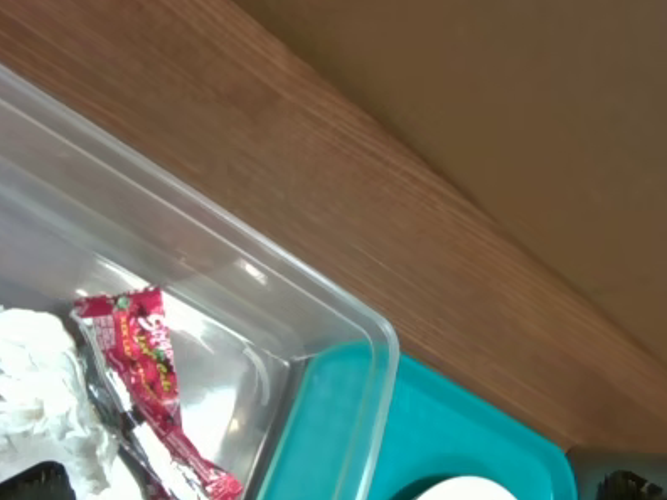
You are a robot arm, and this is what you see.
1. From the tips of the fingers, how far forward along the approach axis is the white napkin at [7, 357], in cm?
15.8
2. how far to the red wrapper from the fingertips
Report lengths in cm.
23.0
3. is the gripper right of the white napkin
Yep
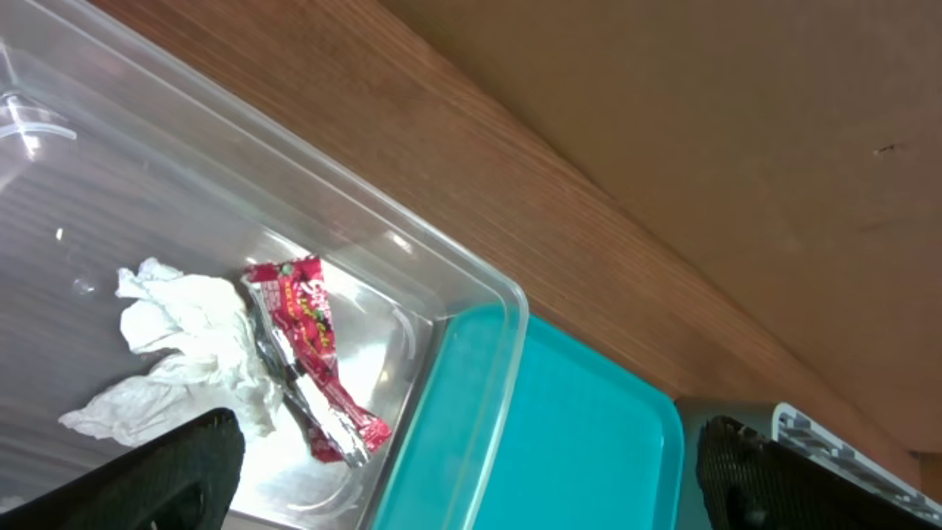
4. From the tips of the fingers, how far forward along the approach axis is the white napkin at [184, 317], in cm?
15.7
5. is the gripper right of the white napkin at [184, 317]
Yep
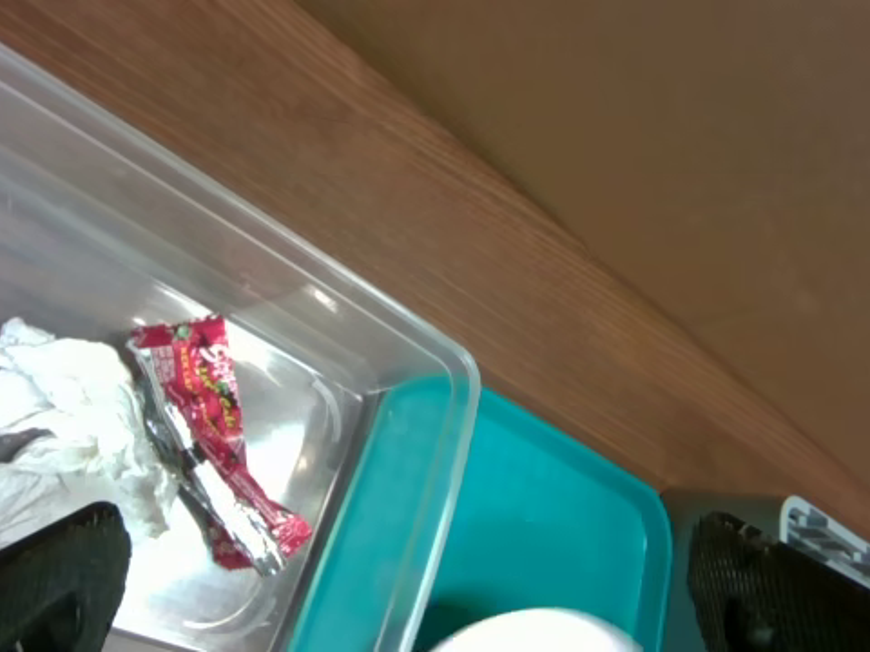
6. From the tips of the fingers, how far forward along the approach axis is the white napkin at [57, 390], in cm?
15.7
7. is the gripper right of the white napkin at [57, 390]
Yep
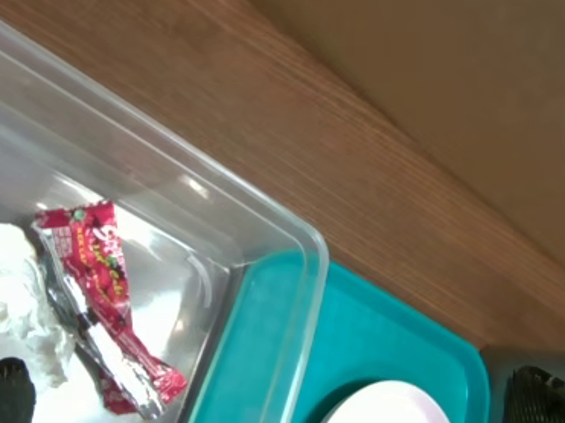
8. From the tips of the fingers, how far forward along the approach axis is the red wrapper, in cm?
19.0
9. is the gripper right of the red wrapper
Yep
